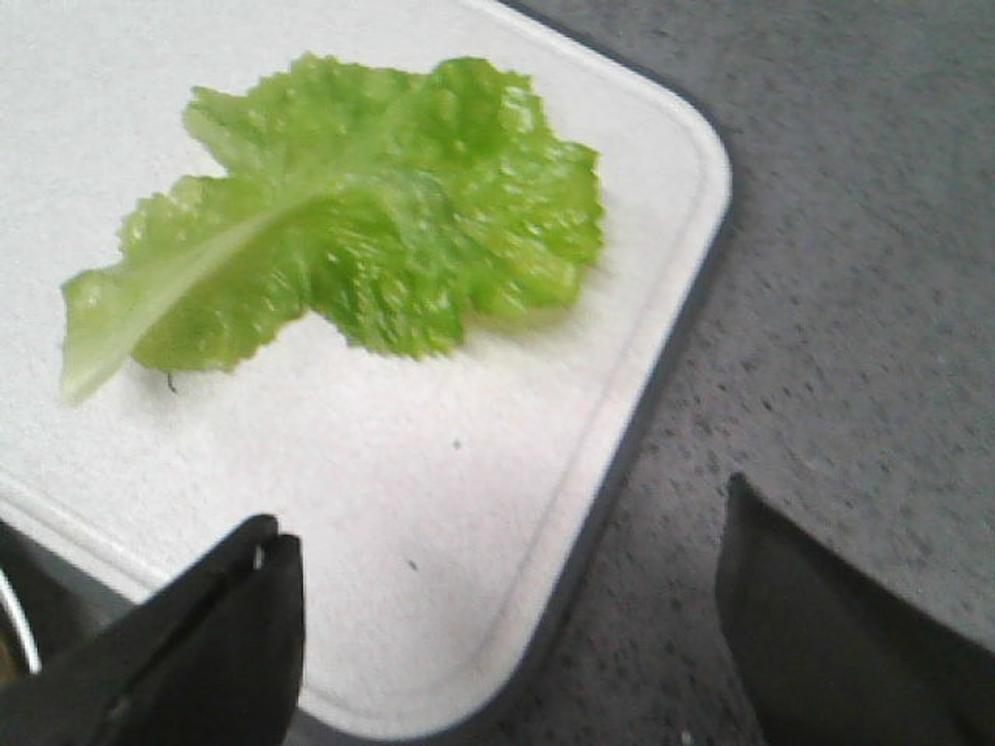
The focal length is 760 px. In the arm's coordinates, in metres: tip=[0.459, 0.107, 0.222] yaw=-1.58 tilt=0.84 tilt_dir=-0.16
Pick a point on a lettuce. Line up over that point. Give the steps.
Lettuce: pixel (392, 202)
Where the gripper would land: (455, 639)
Gap right in the image ≈ -0.022 m
Gap up in the image ≈ 0.116 m
Image right, in the arm's axes = (cos(yaw), sin(yaw)) = (cos(-1.58), sin(-1.58)) = (-0.009, -1.000)
Image up, in the arm's axes = (-sin(yaw), cos(yaw)) = (1.000, -0.009)
Move = gap right · image right + gap up · image up = -0.022 · (-0.009, -1.000) + 0.116 · (1.000, -0.009) = (0.116, 0.021) m
Target = tip + move = (0.459, 0.107) + (0.116, 0.021) = (0.575, 0.128) m
Length of the move = √(0.116² + 0.021²) = 0.118 m
Lined up before the move (within 0.02 m)? 0.118 ≥ 0.02, so no
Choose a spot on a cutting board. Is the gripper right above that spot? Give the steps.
Cutting board: pixel (437, 482)
Where the gripper would land: (455, 639)
Gap right in the image ≈ -0.005 m
Gap up in the image ≈ 0.042 m
Image right, in the arm's axes = (cos(yaw), sin(yaw)) = (cos(-1.58), sin(-1.58)) = (-0.009, -1.000)
Image up, in the arm's axes = (-sin(yaw), cos(yaw)) = (1.000, -0.009)
Move = gap right · image right + gap up · image up = -0.005 · (-0.009, -1.000) + 0.042 · (1.000, -0.009) = (0.042, 0.005) m
Target = tip + move = (0.459, 0.107) + (0.042, 0.005) = (0.501, 0.112) m
Length of the move = √(0.042² + 0.005²) = 0.042 m
Lined up (within 0.02 m)? 0.042 ≥ 0.02, so no
